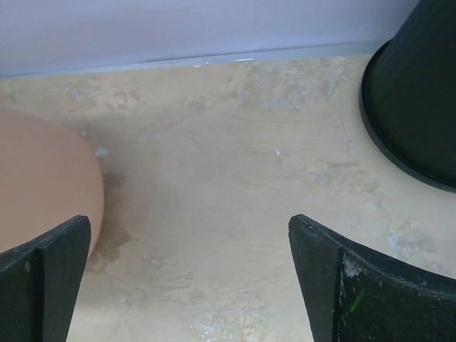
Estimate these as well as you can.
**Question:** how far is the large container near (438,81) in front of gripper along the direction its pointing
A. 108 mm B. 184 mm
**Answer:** B

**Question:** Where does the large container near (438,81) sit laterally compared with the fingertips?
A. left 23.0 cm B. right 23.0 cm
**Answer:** B

